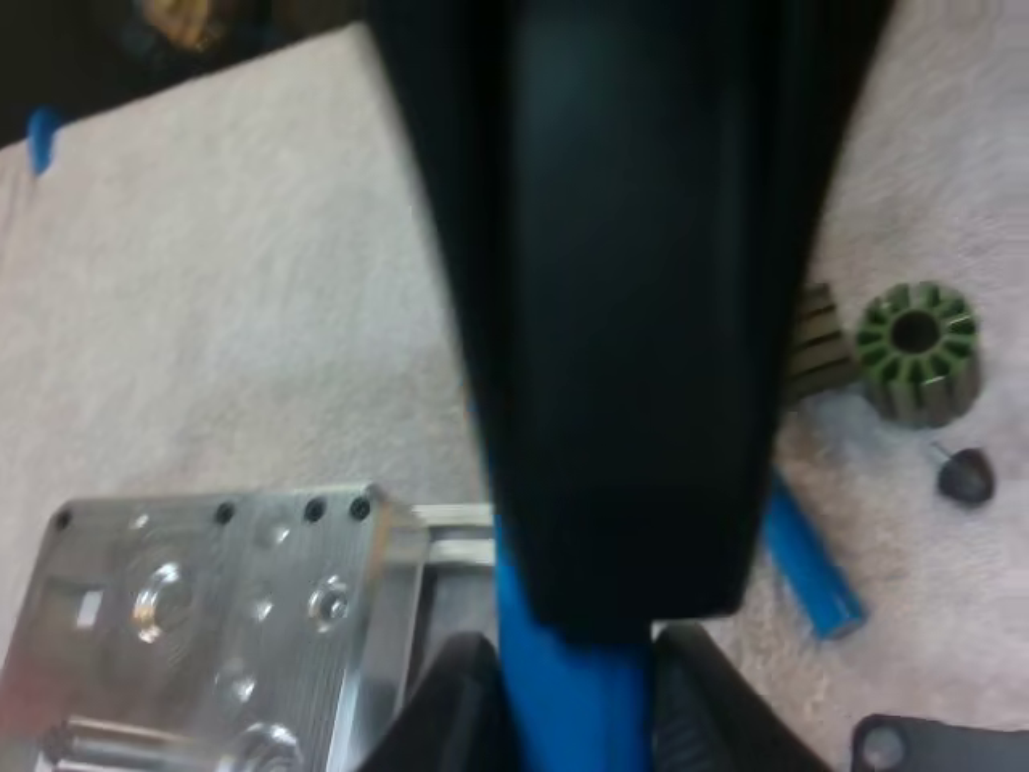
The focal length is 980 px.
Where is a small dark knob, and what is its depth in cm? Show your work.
Location: (965, 470)
Edge pixels: (963, 449), (963, 505)
Span in pixels = 505 − 449 = 56 px
Actual span ≈ 1.9 cm
Depth = focal length × actual span / span in pixels = 980 × 1.9 / 56 = 33.2 cm
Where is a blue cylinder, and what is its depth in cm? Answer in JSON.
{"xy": [563, 708], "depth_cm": 9.2}
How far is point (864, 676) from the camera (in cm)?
33.8
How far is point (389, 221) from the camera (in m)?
0.526
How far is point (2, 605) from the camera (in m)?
0.529
